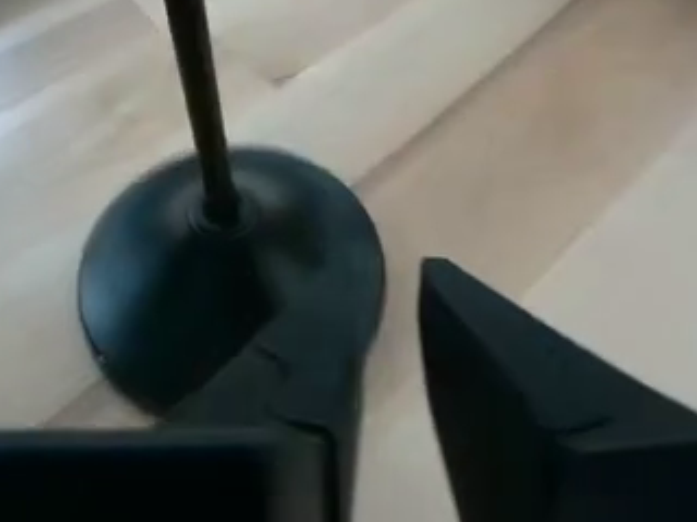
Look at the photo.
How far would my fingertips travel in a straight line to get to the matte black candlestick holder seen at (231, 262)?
2.1 inches.
